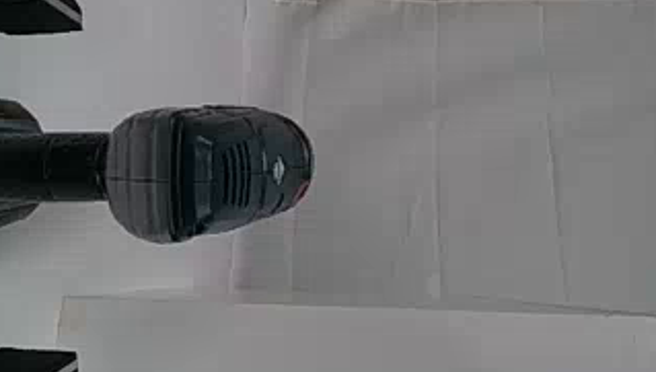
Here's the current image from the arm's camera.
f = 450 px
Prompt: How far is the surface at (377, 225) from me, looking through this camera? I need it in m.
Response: approx. 0.884 m

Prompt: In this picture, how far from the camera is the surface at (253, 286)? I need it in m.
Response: approx. 0.849 m

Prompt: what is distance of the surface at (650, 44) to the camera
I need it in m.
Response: approx. 0.983 m

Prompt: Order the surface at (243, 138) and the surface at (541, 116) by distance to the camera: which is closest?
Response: the surface at (243, 138)

